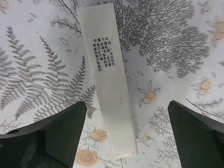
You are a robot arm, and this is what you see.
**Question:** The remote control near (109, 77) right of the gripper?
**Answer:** No.

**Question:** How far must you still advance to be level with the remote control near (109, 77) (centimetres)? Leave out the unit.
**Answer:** 1

